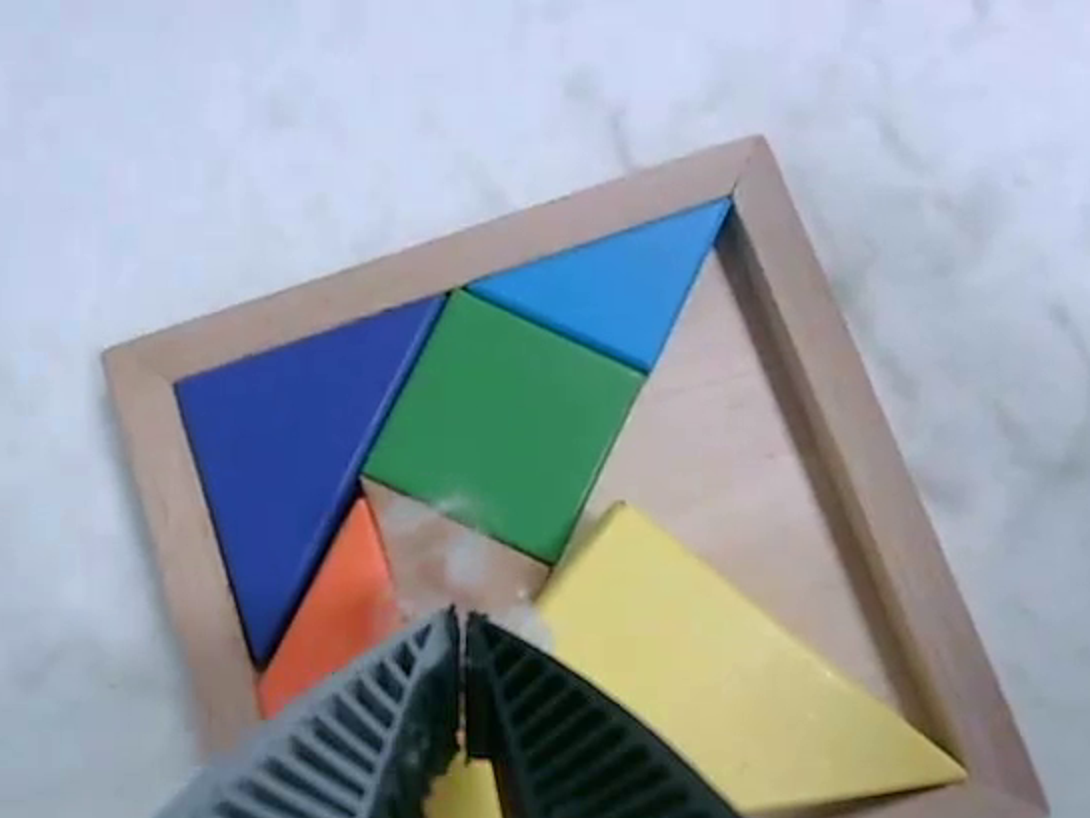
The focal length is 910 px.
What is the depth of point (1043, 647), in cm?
14.3
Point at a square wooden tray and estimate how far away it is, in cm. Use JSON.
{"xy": [843, 483], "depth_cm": 14.3}
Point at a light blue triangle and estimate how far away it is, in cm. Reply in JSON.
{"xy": [613, 281], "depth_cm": 14.5}
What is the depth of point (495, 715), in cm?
11.3
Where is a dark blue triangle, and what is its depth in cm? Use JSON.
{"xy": [291, 429], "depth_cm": 14.3}
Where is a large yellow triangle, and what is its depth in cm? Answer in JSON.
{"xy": [729, 671], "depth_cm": 13.3}
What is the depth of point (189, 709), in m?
0.145
